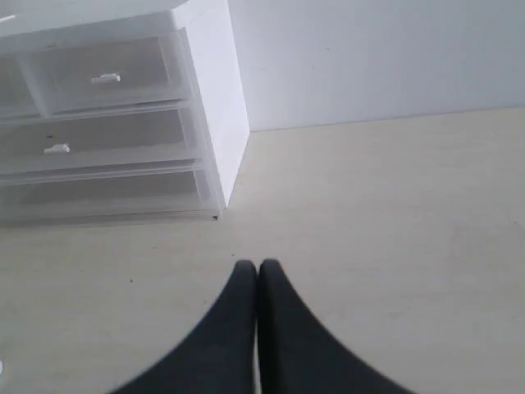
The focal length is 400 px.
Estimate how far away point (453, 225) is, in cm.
41.5
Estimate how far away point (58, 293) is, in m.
0.422
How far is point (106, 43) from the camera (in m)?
0.395
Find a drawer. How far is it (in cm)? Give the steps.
Position in the image: (125, 73)
Edges: (106, 44), (112, 105)
Size in the image = √((112 − 106)² + (105 − 44)²) = 61 px
Actual size ≈ 6.4 cm
Distance = focal length × actual size / size in the image = 400 × 6.4 / 61 = 42.0 cm
